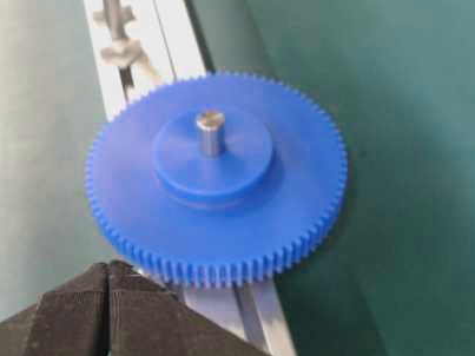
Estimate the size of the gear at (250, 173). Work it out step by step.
True span ≈ 11.3 cm
Edge pixels: (91, 209), (344, 153)
Apparent span = sqrt((344 - 91)^2 + (209 - 153)^2) = 259 px
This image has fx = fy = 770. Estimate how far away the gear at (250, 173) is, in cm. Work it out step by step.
Distance = focal length * true span / apparent span = 770 * 11.3 / 259 = 33.6 cm
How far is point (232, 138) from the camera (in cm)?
33.4
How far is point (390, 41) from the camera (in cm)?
44.9
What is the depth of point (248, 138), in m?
0.334
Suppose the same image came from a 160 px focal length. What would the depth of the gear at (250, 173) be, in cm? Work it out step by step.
Distance = focal length * true span / apparent span = 160 * 11.3 / 259 = 7.0 cm
